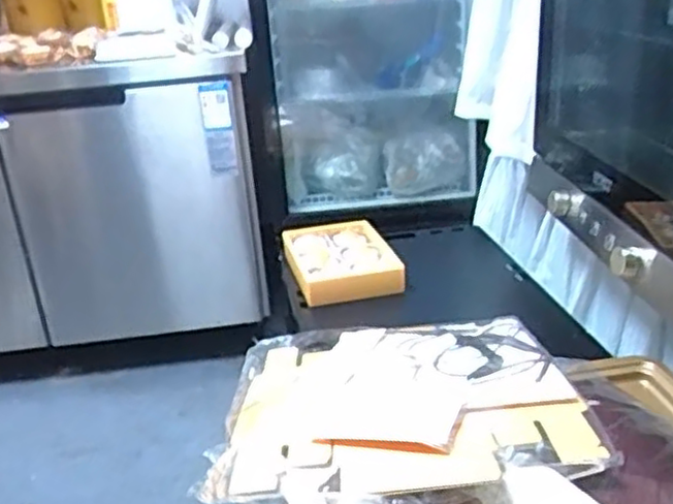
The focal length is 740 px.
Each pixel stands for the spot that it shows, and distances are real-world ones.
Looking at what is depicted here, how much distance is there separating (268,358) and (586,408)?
20.37 inches

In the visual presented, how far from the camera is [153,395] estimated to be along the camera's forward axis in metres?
2.042

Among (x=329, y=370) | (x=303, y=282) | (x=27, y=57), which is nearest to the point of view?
(x=329, y=370)

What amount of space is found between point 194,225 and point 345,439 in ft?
4.207

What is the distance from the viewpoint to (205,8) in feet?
8.062

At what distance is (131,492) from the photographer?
1.669 meters

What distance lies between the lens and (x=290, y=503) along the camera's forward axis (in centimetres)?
76.5

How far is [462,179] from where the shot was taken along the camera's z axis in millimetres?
2030

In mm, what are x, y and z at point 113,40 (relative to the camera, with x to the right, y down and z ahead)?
(-570, -539, 1895)

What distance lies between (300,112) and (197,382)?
3.558 feet

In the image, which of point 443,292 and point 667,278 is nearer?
point 667,278

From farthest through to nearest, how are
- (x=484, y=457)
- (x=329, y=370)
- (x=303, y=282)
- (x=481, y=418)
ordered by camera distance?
(x=303, y=282)
(x=329, y=370)
(x=481, y=418)
(x=484, y=457)

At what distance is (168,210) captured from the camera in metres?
2.042

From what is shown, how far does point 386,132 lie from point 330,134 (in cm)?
26.9

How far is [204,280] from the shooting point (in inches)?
82.70

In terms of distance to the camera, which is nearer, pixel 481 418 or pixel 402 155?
pixel 481 418

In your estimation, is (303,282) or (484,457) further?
(303,282)

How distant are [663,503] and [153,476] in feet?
4.036

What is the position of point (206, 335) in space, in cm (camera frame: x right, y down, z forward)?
(-36.9, 23.7, 210.1)

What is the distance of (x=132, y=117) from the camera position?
188.0cm

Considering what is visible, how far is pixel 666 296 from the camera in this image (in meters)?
0.924

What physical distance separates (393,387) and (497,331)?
24.2 cm

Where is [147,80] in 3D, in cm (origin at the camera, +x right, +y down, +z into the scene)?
(-47.0, -42.7, 184.2)
